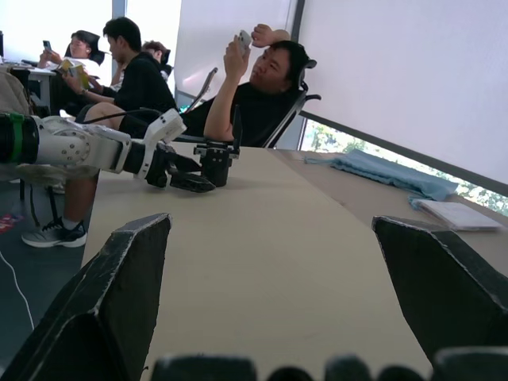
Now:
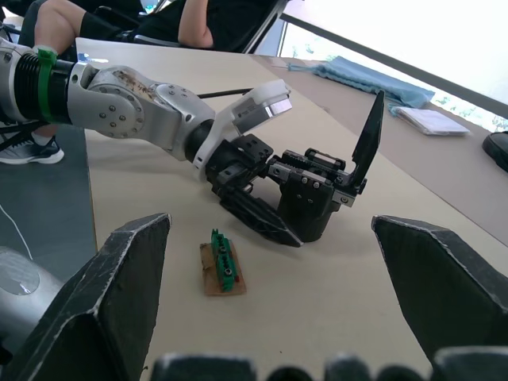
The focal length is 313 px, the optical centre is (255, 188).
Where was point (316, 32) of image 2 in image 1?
[335, 127]
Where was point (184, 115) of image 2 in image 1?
moved
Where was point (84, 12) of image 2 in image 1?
[125, 113]
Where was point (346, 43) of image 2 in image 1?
[363, 136]
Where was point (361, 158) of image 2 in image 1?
moved
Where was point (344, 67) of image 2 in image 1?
[361, 159]
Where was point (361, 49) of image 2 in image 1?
[378, 142]
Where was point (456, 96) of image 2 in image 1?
[482, 187]
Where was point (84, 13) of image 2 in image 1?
[125, 114]
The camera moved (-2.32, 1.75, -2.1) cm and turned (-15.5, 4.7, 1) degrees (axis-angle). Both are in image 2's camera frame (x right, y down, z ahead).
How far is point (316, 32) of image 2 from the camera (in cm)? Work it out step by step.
Match in image 1: (335, 127)
Lens distortion: small
With the camera's turn undone = (335, 127) rotated by (15.5, -4.7, -1) degrees = (312, 32)
Parallax in x = 312 − 316 = -4 px, too small to triangulate
Depth ≈ 129.3 cm
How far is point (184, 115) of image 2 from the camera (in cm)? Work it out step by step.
Match in image 1: it moved, so can't triangulate
Depth ≈ 28.2 cm
